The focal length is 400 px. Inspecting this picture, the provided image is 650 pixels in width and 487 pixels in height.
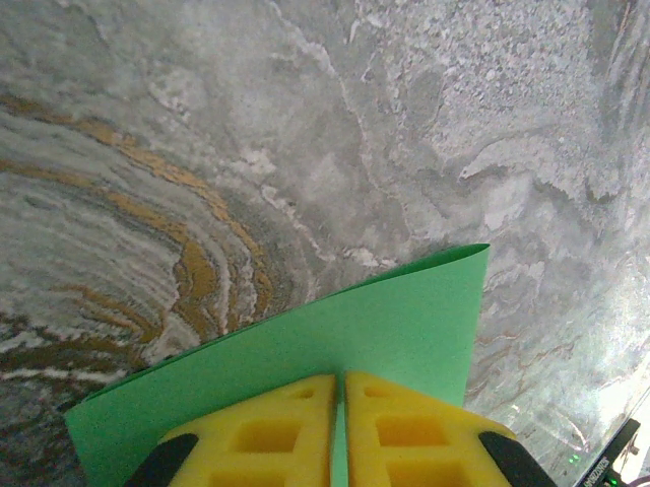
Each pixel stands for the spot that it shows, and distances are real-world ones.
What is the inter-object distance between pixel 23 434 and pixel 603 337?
0.914ft

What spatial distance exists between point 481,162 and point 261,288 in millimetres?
67

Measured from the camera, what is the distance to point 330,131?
0.232ft

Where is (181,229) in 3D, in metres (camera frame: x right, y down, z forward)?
(-0.022, -0.002, 0.060)

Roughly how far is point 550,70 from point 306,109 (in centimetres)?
8.2

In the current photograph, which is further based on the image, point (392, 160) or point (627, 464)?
point (627, 464)

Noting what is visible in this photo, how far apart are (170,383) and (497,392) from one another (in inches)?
5.39

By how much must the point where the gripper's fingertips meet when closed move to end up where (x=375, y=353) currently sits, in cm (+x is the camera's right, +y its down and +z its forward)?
(1.0, -0.8, 0.4)

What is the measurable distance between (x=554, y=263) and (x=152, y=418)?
14.8 centimetres

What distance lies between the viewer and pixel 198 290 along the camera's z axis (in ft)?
0.212

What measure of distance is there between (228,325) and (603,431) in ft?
1.306

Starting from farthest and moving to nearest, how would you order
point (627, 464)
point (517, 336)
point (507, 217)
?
point (627, 464)
point (517, 336)
point (507, 217)

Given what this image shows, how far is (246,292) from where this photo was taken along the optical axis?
2.77 inches

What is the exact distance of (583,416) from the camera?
0.271 m

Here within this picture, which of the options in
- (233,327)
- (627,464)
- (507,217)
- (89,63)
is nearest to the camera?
(89,63)

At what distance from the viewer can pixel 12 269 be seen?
0.048 metres

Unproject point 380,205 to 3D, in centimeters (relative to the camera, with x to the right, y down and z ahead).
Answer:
(1.1, -0.8, 8.4)

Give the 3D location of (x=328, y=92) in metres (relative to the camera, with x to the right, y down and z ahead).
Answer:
(0.000, -0.026, 0.068)

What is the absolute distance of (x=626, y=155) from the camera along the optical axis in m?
0.166

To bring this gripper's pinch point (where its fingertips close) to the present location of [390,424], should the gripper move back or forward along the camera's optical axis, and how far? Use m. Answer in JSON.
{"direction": "back", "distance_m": 0.023}

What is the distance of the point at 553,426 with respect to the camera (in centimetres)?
23.0

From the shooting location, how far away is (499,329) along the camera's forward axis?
0.461ft

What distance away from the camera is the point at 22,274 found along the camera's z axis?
0.161 ft

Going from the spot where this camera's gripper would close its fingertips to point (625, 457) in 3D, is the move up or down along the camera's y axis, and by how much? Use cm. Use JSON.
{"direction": "down", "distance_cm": 17.9}

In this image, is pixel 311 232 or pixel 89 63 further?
pixel 311 232

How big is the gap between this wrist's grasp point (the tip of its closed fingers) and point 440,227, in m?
0.048
